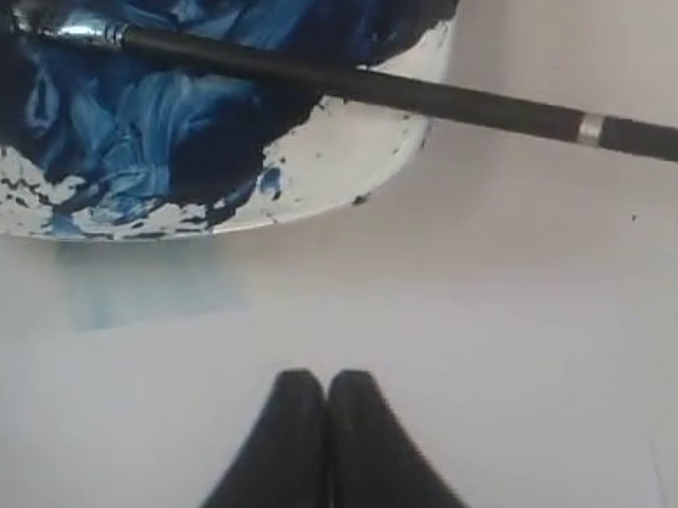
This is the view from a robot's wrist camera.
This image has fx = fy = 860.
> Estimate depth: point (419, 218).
Approx. 29.0 cm.
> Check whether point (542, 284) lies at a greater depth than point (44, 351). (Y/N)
N.
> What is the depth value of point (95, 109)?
Approx. 33.6 cm.
